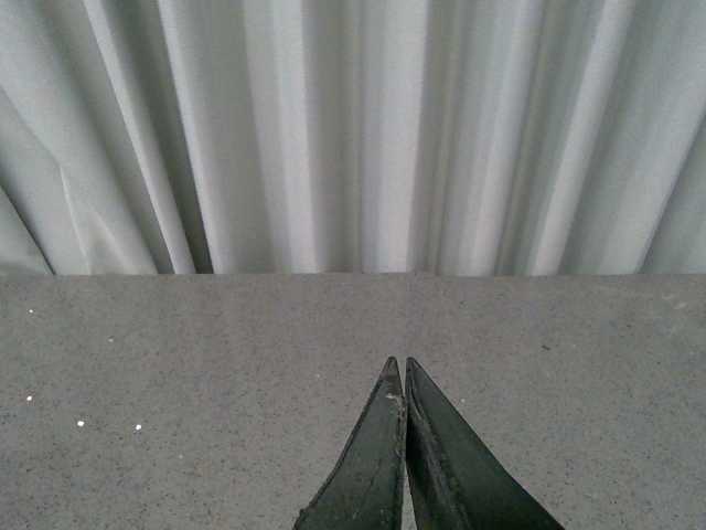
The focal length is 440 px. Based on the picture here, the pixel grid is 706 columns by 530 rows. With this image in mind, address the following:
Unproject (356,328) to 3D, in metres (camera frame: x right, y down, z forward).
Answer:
(0.004, 0.071, 0.538)

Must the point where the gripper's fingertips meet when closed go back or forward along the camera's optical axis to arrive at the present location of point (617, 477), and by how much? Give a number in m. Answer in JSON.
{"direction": "forward", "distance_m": 0.269}

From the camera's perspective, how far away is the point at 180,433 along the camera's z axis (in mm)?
409

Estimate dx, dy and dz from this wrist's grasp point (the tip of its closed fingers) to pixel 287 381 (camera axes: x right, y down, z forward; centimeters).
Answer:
(-7.8, 9.5, 36.3)

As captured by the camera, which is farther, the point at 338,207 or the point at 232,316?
the point at 338,207

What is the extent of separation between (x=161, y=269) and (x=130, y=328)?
147 mm

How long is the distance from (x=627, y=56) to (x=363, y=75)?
1.029ft

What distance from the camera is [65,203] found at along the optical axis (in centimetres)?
59.7

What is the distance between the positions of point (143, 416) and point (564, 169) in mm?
571

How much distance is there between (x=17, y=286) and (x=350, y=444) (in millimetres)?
727

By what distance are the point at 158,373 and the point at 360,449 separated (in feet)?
1.527

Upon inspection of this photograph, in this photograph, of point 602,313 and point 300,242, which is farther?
point 300,242

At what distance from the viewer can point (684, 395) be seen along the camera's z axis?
0.445m

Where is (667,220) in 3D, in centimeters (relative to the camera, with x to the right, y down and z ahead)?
(45.6, -7.3, 63.1)

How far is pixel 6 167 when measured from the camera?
0.578 m

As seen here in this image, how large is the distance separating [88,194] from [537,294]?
2.011 feet

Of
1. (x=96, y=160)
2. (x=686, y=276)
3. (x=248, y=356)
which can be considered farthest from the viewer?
(x=686, y=276)

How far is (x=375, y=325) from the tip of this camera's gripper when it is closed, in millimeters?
447

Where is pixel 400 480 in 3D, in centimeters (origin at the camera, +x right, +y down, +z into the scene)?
(0.7, 3.2, 6.6)

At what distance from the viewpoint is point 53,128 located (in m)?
0.506

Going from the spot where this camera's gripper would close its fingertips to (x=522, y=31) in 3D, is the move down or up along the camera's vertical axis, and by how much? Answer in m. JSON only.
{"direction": "up", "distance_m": 0.285}

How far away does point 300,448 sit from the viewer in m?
0.395

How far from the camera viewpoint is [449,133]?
587mm

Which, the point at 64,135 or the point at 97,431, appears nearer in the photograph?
the point at 97,431

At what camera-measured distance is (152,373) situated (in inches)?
18.69

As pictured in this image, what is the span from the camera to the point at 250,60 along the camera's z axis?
1.777ft

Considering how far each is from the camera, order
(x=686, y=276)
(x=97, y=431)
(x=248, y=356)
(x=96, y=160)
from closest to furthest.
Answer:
(x=97, y=431) → (x=248, y=356) → (x=96, y=160) → (x=686, y=276)
